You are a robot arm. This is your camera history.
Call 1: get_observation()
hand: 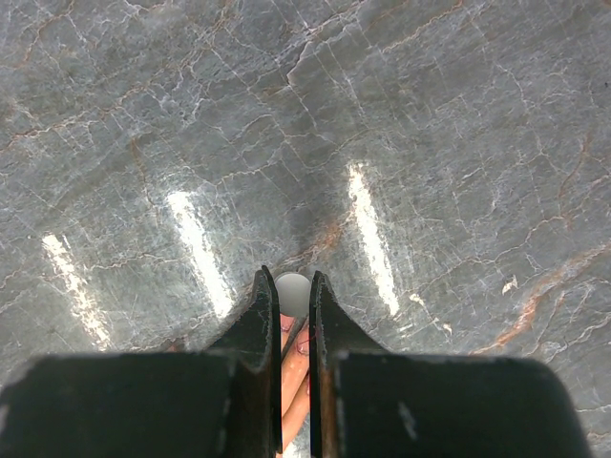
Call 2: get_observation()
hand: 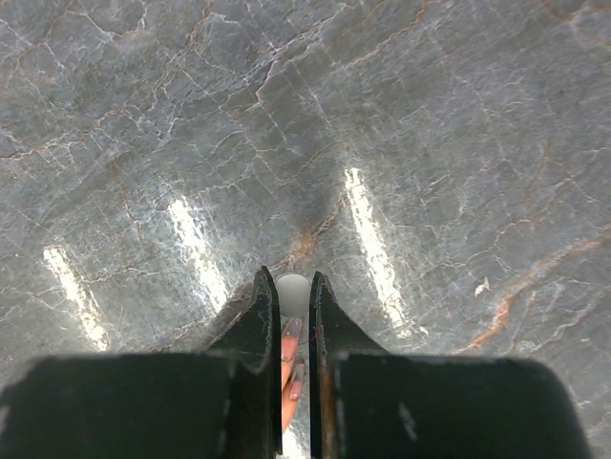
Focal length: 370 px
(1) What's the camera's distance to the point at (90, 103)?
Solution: The point at (90, 103) has a depth from the camera of 6.7 inches.
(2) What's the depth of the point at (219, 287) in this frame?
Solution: The camera sees the point at (219, 287) at a depth of 7.8 inches.
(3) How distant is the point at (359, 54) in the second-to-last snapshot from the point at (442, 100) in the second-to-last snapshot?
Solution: Taking depth into account, the point at (442, 100) in the second-to-last snapshot and the point at (359, 54) in the second-to-last snapshot are 1.6 inches apart.
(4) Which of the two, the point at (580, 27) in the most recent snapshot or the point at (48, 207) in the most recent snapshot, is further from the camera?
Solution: Of the point at (580, 27) in the most recent snapshot and the point at (48, 207) in the most recent snapshot, the camera is farther from the point at (48, 207) in the most recent snapshot.
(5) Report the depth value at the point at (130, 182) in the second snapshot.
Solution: The point at (130, 182) in the second snapshot sits 7.1 inches from the camera.
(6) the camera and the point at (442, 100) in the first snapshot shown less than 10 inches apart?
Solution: yes
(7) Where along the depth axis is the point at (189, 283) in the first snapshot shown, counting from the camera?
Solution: In camera coordinates, the point at (189, 283) in the first snapshot shown has a depth of 7.5 inches.
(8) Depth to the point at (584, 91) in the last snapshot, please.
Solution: The depth of the point at (584, 91) in the last snapshot is 6.6 inches.
